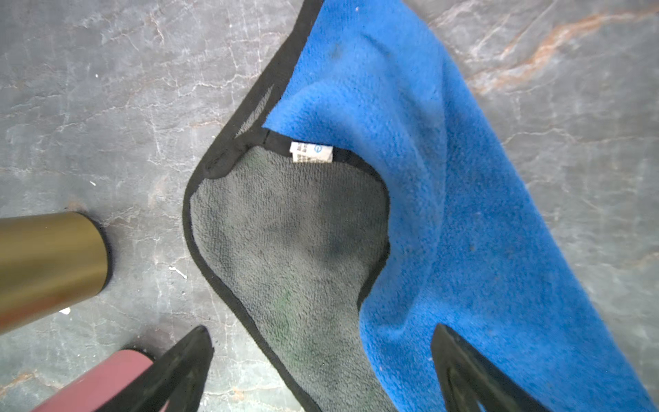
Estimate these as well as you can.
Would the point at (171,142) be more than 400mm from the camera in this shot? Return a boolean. False
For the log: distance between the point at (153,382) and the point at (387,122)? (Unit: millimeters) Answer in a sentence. Going straight from the point at (153,382) to the point at (387,122) covers 112mm.
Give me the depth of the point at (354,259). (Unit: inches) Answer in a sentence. The estimated depth of the point at (354,259) from the camera is 5.5in.
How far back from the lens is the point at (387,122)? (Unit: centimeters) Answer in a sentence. Seen from the camera, the point at (387,122) lies at a depth of 9.5cm.
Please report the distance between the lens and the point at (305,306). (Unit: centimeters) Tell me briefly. The point at (305,306) sits 14.8cm from the camera.
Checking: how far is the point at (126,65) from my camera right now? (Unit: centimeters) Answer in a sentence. The range from the camera to the point at (126,65) is 15.8cm.
